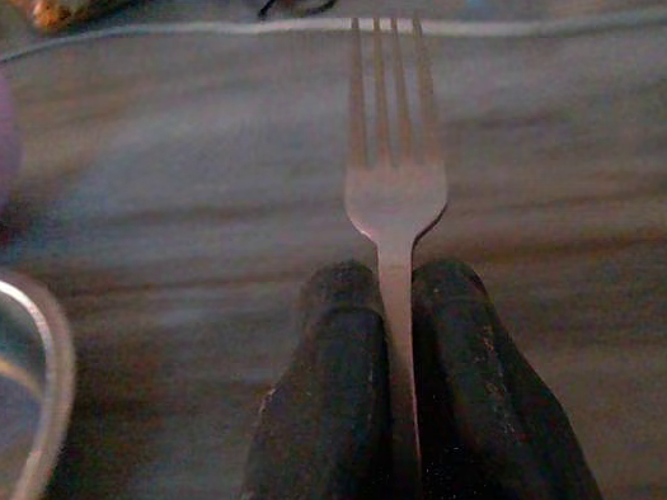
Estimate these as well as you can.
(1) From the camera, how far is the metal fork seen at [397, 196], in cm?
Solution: About 11.5 centimeters
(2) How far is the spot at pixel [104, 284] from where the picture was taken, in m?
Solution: About 0.184 meters
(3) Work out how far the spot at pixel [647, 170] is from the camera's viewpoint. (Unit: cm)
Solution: About 16.6 centimeters
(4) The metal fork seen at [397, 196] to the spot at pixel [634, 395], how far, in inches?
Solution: About 2.8 inches
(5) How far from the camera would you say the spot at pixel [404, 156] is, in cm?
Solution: About 12.2 centimeters
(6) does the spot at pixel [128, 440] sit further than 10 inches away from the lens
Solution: Nope
